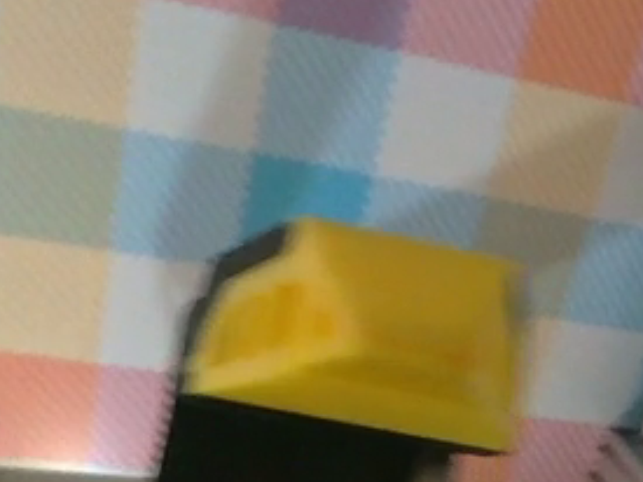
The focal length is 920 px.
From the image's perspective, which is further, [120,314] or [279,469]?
[120,314]

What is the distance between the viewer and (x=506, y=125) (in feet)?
2.220

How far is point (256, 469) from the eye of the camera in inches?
6.77

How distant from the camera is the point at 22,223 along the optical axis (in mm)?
658

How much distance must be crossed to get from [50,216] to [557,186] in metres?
0.367

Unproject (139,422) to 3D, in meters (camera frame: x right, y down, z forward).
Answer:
(-0.138, 0.139, 0.705)

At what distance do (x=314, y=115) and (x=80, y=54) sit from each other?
15.7cm

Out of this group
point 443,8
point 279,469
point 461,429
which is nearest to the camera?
point 461,429

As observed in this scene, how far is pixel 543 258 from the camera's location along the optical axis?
0.708m

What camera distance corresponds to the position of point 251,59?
2.117 ft

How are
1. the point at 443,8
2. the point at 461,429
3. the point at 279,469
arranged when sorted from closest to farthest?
the point at 461,429, the point at 279,469, the point at 443,8

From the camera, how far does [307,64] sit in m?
0.650

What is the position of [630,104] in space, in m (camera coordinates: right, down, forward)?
(0.231, -0.102, 0.684)

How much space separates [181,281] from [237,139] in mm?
111

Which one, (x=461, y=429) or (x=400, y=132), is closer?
(x=461, y=429)

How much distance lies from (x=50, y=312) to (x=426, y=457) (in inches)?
21.33

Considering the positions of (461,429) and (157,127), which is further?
(157,127)

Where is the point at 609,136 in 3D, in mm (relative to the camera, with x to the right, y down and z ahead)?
(217, -78, 689)

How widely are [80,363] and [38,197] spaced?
0.408 ft

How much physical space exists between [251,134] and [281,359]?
1.769ft

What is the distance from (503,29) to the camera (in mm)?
659

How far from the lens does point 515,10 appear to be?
656 millimetres

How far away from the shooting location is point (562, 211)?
2.296 feet
